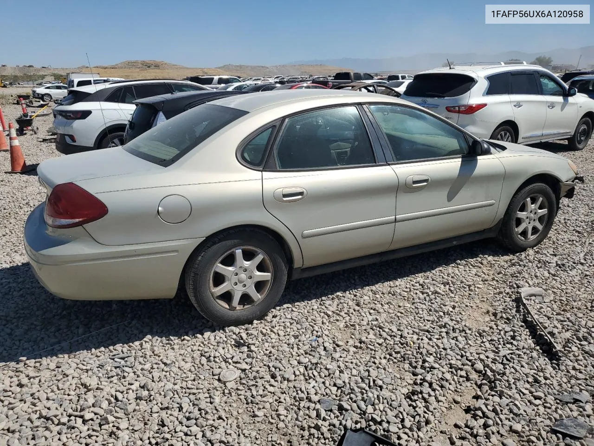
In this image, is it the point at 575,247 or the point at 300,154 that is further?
the point at 575,247

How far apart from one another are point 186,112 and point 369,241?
1974 millimetres

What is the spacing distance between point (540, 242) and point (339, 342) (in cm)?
282

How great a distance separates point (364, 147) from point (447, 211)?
97 cm

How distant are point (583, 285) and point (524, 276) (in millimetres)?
469

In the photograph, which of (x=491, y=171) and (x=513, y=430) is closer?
(x=513, y=430)

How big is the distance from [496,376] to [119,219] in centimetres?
254

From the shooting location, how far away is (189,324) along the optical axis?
11.5ft

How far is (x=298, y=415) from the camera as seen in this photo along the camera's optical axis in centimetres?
262

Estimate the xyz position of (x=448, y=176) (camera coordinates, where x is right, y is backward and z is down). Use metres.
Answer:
(1.29, -3.99, -0.40)

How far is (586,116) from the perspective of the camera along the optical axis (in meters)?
10.2

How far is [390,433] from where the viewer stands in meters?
2.50

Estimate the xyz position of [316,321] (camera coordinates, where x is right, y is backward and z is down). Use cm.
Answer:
(15, -355, 75)

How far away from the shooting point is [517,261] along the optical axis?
4543 mm

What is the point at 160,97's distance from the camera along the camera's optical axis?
652 cm

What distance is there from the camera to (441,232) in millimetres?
4133

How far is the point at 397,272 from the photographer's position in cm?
436

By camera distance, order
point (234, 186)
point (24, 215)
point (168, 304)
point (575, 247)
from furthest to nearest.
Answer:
point (24, 215) > point (575, 247) > point (168, 304) > point (234, 186)

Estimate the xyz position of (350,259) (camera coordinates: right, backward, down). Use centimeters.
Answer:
(44, -383, 30)

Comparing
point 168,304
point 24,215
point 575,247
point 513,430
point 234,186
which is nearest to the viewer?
point 513,430

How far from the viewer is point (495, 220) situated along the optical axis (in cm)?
443

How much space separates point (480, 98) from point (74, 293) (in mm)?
7087

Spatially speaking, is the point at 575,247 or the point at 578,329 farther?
the point at 575,247
